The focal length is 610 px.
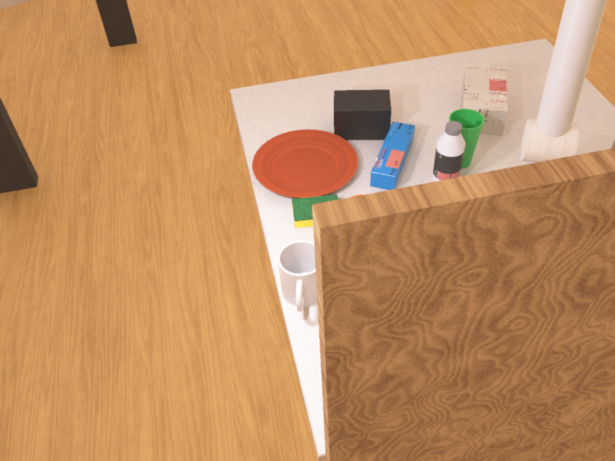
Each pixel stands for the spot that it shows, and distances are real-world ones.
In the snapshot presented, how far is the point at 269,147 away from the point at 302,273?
35.5 cm

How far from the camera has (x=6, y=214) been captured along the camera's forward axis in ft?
8.170

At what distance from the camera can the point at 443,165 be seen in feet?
3.907

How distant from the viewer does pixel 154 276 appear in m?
2.224

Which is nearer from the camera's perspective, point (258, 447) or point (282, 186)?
point (282, 186)

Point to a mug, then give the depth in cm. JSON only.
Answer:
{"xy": [298, 263], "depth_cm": 106.6}

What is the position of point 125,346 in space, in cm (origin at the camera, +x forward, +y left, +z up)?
(202.0, 60.4, -38.7)

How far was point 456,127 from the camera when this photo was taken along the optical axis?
114.5 centimetres

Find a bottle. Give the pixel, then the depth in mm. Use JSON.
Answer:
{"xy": [449, 153], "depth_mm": 1165}

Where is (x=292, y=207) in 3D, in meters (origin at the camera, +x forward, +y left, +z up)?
(1.182, 0.029, 0.046)

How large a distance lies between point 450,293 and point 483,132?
99.5 centimetres

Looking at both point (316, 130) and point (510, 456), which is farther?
point (316, 130)

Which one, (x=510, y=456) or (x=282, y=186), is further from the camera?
(x=282, y=186)

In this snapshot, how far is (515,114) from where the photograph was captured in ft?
4.535

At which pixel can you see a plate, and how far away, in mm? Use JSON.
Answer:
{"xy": [304, 163], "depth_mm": 1291}

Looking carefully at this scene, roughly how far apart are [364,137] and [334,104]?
0.099m

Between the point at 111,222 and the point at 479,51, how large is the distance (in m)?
1.557

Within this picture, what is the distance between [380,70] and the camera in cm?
153.6

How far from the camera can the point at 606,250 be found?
423 mm

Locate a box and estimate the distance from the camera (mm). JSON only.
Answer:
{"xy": [392, 156], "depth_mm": 1239}

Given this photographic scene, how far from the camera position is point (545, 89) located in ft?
3.236
